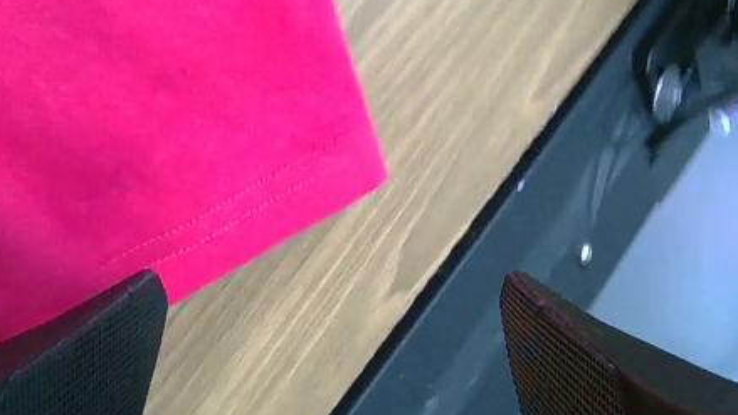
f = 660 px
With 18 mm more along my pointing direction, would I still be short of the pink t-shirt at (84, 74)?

Yep.

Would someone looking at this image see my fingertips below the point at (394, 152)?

Yep.

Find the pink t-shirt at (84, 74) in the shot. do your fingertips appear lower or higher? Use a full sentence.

In the shot, the fingertips appear lower than the pink t-shirt at (84, 74).

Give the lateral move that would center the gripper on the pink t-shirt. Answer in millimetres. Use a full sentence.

The lateral move that lines the hand up with the pink t-shirt is 60 mm left.

